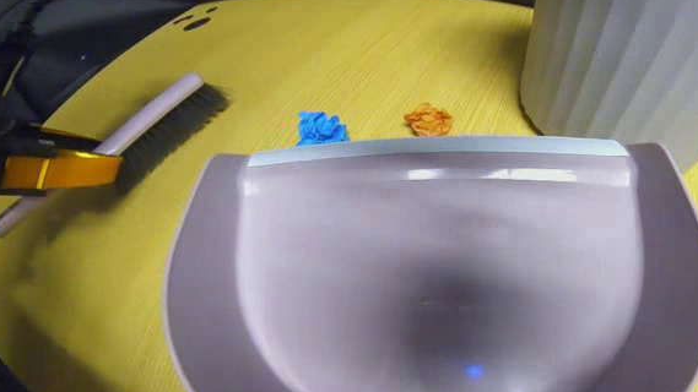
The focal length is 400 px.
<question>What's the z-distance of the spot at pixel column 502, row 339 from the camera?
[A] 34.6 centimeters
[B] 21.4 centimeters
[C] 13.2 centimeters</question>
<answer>[C] 13.2 centimeters</answer>
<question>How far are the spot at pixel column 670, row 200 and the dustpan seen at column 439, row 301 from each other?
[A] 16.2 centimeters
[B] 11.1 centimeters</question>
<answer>[B] 11.1 centimeters</answer>
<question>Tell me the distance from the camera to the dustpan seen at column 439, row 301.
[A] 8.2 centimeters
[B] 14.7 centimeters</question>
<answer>[B] 14.7 centimeters</answer>
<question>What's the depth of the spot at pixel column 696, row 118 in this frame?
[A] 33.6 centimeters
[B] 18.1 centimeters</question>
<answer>[B] 18.1 centimeters</answer>
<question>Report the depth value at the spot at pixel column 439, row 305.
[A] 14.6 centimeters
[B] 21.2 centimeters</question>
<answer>[A] 14.6 centimeters</answer>
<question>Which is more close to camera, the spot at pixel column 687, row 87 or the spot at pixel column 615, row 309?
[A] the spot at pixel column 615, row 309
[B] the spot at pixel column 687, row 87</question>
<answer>[A] the spot at pixel column 615, row 309</answer>
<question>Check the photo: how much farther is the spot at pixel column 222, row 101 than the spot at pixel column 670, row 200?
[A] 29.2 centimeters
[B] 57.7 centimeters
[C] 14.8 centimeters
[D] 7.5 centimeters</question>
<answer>[A] 29.2 centimeters</answer>
